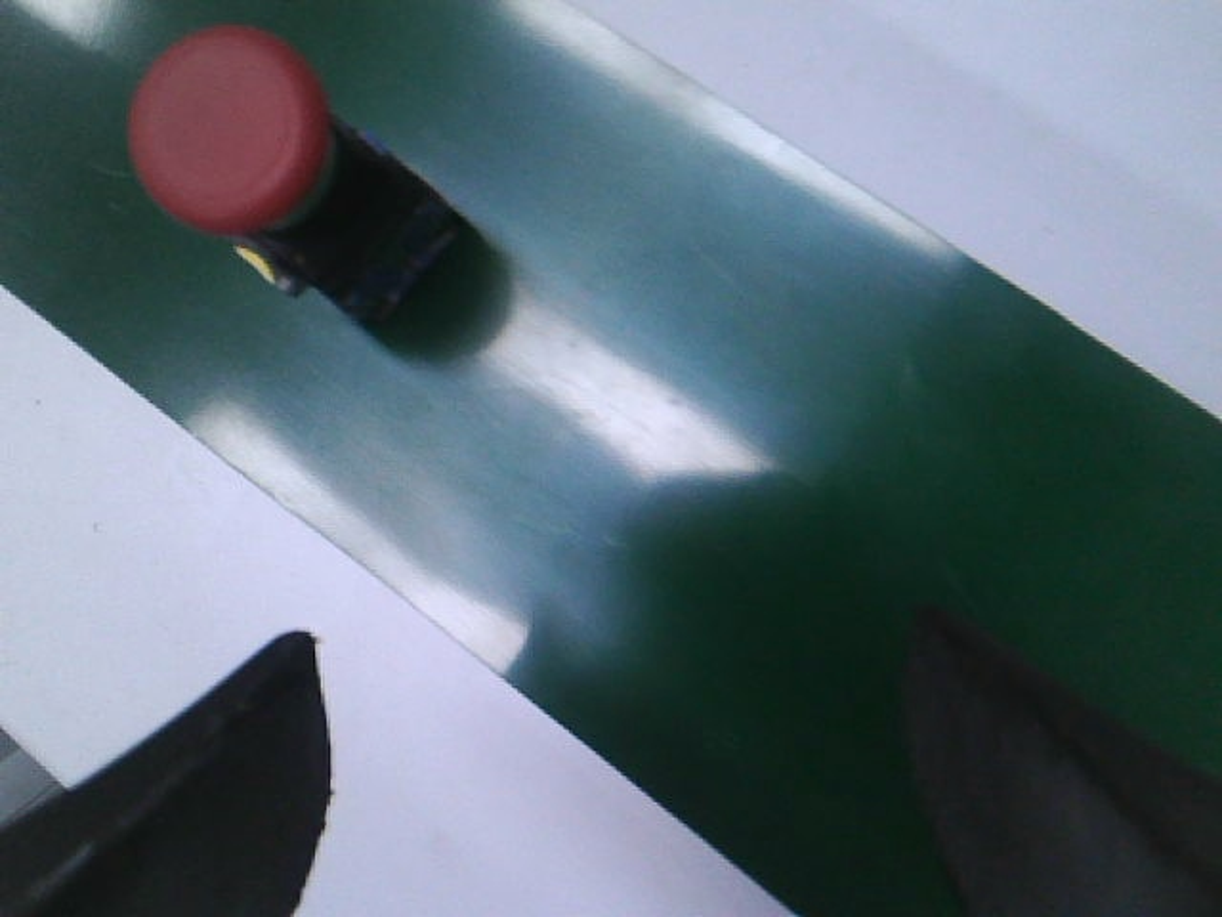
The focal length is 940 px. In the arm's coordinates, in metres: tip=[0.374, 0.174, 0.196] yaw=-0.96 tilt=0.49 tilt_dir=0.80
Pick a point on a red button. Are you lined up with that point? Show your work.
Red button: pixel (226, 123)
Going straight down, the gripper lands at: (673, 624)
Gap right in the picture: about -0.056 m
Gap up in the picture: about 0.081 m
Picture right, in the arm's axes = (cos(yaw), sin(yaw)) = (cos(-0.96), sin(-0.96)) = (0.574, -0.819)
Picture up, in the arm's axes = (-sin(yaw), cos(yaw)) = (0.819, 0.574)
Move = gap right * picture right + gap up * picture up = -0.056 * (0.574, -0.819) + 0.081 * (0.819, 0.574) = (0.034, 0.092) m
New position = tip + move = (0.374, 0.174) + (0.034, 0.092) = (0.408, 0.266) m
Length of the move = sqrt(0.034^2 + 0.092^2) = 0.098 m
Lined up (within 0.02 m)? 0.098 >= 0.02, so no
